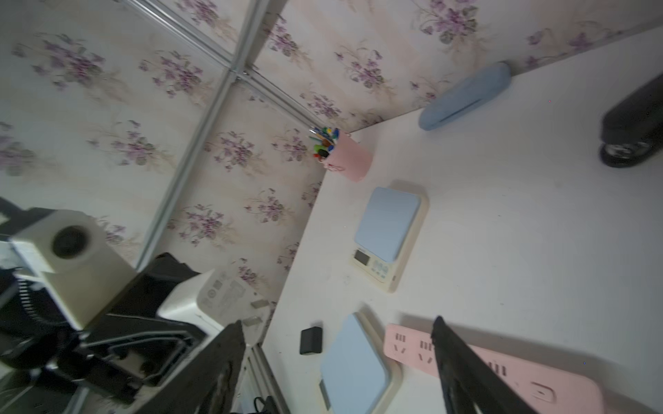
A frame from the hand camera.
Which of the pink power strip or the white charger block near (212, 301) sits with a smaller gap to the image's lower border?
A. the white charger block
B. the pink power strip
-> B. the pink power strip
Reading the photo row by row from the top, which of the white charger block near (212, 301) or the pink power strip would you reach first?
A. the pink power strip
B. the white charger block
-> B. the white charger block
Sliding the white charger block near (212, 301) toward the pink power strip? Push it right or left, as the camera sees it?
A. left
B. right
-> B. right
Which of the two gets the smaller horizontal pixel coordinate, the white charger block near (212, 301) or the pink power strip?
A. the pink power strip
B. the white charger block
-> B. the white charger block
